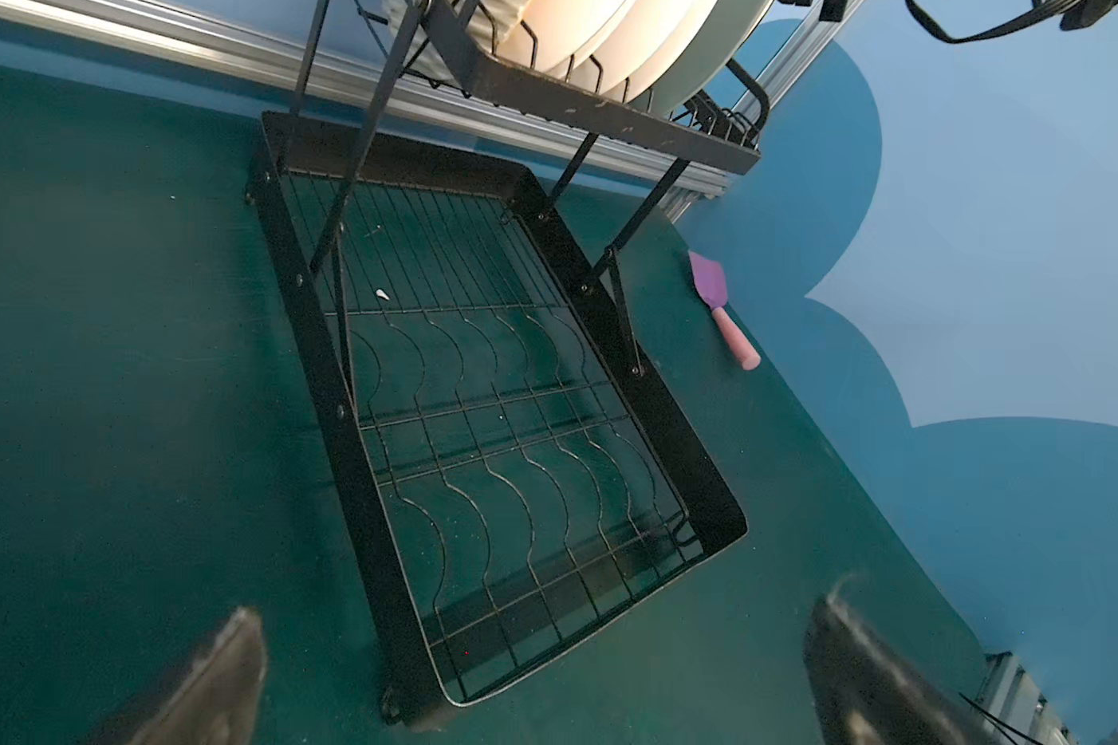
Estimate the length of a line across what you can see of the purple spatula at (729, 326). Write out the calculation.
True size ≈ 17.5 cm
Opposite edges: (699, 255), (747, 369)
Size in the image = √((747 − 699)² + (369 − 255)²) = 124 px
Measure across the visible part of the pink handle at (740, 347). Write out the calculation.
True size ≈ 8.9 cm
Opposite edges: (714, 309), (755, 368)
Size in the image = √((755 − 714)² + (368 − 309)²) = 72 px
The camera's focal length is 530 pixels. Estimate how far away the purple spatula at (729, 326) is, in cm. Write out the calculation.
Depth = focal length × true size / size in the image = 530 × 17.5 / 124 = 74.8 cm
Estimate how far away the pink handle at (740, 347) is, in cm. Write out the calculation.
Depth = focal length × true size / size in the image = 530 × 8.9 / 72 = 65.5 cm
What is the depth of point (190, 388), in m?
0.325
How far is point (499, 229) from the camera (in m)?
0.585
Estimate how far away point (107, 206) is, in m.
0.368
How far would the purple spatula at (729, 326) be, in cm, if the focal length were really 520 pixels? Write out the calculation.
Depth = focal length × true size / size in the image = 520 × 17.5 / 124 = 73.4 cm
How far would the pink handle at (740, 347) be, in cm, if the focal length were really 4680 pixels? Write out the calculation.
Depth = focal length × true size / size in the image = 4680 × 8.9 / 72 = 578.5 cm
